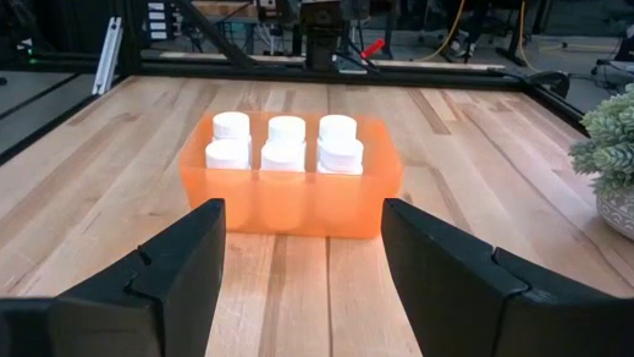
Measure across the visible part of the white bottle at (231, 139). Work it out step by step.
True size: about 3.3 cm
Opposite edges: (213, 139), (251, 139)
Size in pixels = 251 - 213 = 38 px
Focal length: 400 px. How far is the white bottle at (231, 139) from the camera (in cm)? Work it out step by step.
Distance = focal length * true size / size in pixels = 400 * 3.3 / 38 = 34.7 cm
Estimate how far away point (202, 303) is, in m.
0.083
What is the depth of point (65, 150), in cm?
47.8
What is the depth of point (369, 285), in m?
0.294
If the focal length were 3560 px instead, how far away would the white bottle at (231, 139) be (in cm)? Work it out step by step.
Distance = focal length * true size / size in pixels = 3560 * 3.3 / 38 = 309.2 cm
